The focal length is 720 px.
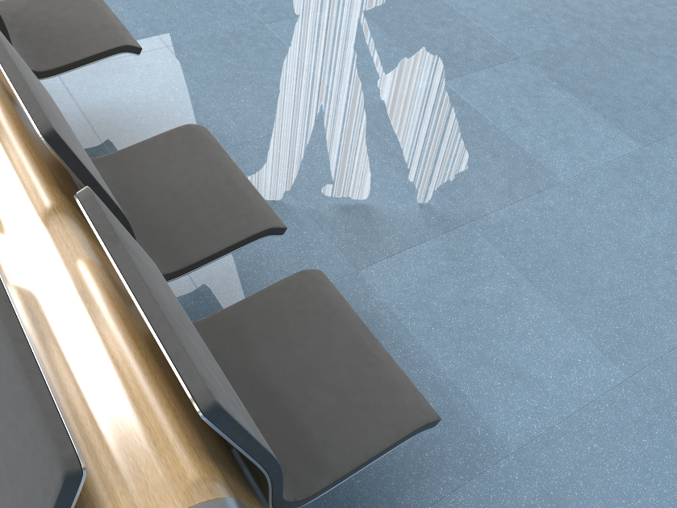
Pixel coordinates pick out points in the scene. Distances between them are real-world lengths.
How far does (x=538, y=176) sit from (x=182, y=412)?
2.05m

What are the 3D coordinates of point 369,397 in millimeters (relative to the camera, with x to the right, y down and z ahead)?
(68, 311, 1563)

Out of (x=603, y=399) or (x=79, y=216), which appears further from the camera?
(x=603, y=399)

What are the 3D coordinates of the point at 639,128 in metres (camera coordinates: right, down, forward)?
(1.30, -0.54, 3.11)

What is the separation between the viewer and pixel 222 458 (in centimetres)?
119

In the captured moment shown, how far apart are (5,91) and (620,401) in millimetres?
1855

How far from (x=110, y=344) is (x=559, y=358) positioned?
1.51m

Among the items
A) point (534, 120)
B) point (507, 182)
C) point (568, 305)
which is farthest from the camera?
point (534, 120)

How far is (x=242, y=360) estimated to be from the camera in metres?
1.61

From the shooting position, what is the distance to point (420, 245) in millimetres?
2470

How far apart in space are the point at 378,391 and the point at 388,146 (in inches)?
56.9

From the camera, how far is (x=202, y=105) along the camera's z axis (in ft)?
9.38

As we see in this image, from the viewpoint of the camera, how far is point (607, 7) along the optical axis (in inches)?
152

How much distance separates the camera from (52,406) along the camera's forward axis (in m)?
0.93

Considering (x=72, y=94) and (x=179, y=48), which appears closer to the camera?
(x=72, y=94)

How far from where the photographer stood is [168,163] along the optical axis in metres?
2.00

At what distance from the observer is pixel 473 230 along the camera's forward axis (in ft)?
8.38

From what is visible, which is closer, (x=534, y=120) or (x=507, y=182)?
(x=507, y=182)

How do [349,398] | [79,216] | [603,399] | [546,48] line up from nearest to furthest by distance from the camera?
[79,216] → [349,398] → [603,399] → [546,48]

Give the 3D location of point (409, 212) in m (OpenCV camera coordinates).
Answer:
(0.25, -0.15, 2.58)

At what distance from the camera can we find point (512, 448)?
1987 mm

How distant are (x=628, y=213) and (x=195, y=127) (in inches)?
64.8

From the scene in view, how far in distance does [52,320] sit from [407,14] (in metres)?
2.87
